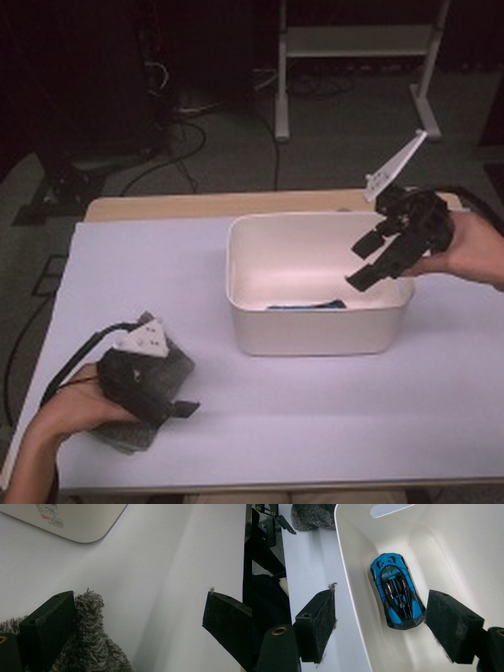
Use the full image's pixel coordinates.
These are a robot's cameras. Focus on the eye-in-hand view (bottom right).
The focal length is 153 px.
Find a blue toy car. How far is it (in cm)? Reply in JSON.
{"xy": [395, 589], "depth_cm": 26.4}
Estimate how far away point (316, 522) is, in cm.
34.7
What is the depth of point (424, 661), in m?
0.257
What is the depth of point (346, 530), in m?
0.222
